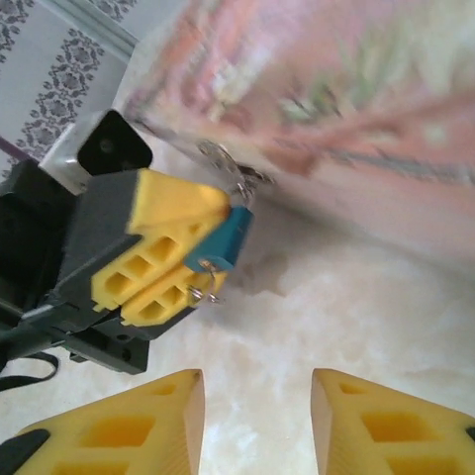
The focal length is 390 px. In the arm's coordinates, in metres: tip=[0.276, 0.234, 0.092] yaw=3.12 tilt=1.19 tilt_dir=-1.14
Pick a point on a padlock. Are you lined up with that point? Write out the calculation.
Padlock: at (226, 237)
Spot straight below the gripper: (428, 417)
Offset right in the image ~ -0.029 m
Offset up in the image ~ 0.060 m
Image right, in the arm's axes = (cos(yaw), sin(yaw)) = (cos(3.12), sin(3.12)) = (-1.000, 0.022)
Image up, in the arm's axes = (-sin(yaw), cos(yaw)) = (-0.022, -1.000)
Move = offset right * image right + offset up * image up = -0.029 * (-1.000, 0.022) + 0.060 * (-0.022, -1.000) = (0.028, -0.061) m
Goal = tip + move = (0.276, 0.234) + (0.028, -0.061) = (0.304, 0.173) m
Distance to move = sqrt(0.028**2 + (-0.061)**2) = 0.067 m
Lined up (within 0.02 m)? 0.067 >= 0.02, so no
